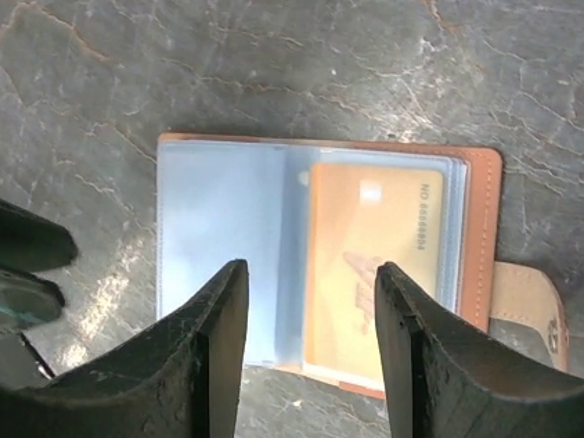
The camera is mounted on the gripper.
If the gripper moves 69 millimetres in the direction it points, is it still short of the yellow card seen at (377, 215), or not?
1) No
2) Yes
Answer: 1) No
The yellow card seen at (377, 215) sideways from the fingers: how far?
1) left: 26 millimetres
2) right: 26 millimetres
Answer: 2) right: 26 millimetres
